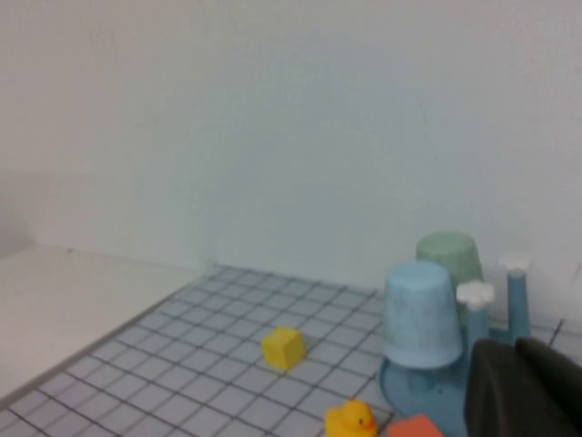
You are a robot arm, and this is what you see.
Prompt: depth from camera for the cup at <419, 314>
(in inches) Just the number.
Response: 18.1

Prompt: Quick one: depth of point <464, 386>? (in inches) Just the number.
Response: 19.8

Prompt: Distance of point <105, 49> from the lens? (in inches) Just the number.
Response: 31.2

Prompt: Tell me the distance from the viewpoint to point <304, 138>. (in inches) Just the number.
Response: 25.9

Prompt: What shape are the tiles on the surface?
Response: The tiles are four-sided, like squares or rectangles.

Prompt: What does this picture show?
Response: A white tiled surface against a pale wall holds a yellow cube, a yellow rubber duck, an orange-red object, and upside-down blue and green cups beside a blue rack-like object, with a dark gripper part at the lower right.

